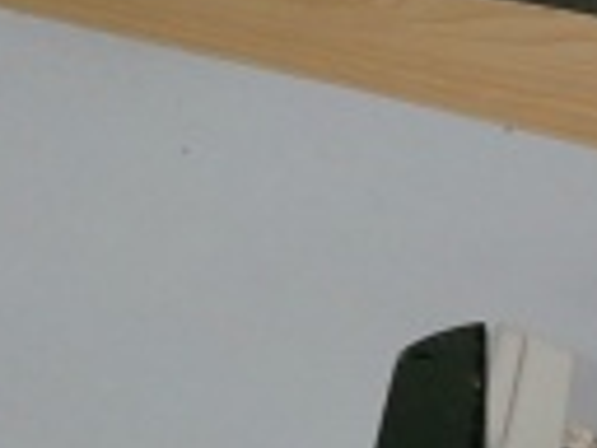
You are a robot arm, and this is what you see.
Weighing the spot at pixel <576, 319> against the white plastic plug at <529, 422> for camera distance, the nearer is the white plastic plug at <529, 422>.
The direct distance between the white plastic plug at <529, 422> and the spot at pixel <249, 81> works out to 19.1 cm.
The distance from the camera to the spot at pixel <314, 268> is 26.6 cm.
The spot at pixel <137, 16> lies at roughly 42.9 cm from the camera.
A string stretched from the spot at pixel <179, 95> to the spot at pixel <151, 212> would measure 5.7 cm.
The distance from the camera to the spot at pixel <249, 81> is 33.9 cm.
